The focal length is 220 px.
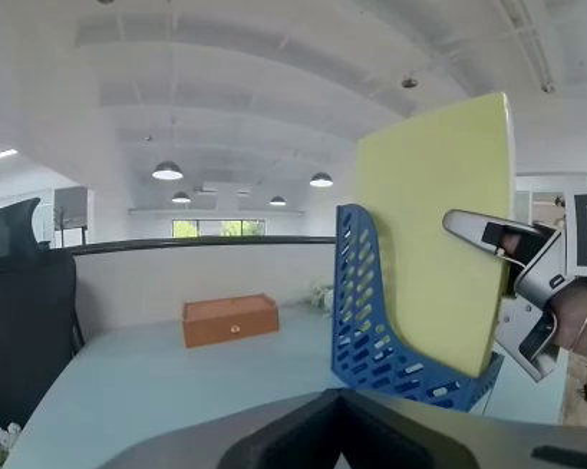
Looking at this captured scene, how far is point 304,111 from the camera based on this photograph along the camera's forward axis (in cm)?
395.2

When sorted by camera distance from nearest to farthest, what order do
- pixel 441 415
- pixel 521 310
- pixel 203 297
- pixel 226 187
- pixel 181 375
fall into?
1. pixel 441 415
2. pixel 521 310
3. pixel 181 375
4. pixel 203 297
5. pixel 226 187

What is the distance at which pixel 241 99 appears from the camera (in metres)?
3.684

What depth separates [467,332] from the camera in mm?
156

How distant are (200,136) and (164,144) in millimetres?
846

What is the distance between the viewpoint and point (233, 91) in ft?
11.444

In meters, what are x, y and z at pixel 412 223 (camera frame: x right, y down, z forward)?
(0.139, -0.018, 0.234)

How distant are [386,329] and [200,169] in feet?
20.742

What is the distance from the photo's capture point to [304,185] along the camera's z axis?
6312mm

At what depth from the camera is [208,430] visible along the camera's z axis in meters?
0.058

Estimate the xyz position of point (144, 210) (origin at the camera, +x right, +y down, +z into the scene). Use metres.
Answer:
(-3.843, -0.737, 5.333)

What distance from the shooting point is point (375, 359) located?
254mm

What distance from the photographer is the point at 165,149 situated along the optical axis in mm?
4733

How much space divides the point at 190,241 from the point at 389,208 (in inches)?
23.90

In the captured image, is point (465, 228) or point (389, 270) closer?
point (465, 228)

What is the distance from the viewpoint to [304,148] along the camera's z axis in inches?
200.37

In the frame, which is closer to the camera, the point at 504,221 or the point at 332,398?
the point at 332,398

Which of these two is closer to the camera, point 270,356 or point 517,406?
point 517,406

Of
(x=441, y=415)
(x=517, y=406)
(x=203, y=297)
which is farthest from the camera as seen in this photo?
(x=203, y=297)

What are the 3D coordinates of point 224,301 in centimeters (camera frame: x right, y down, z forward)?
(-21.1, 19.5, 62.7)

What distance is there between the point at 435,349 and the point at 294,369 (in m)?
0.284

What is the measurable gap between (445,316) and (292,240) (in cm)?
64.9

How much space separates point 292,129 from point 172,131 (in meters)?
2.402
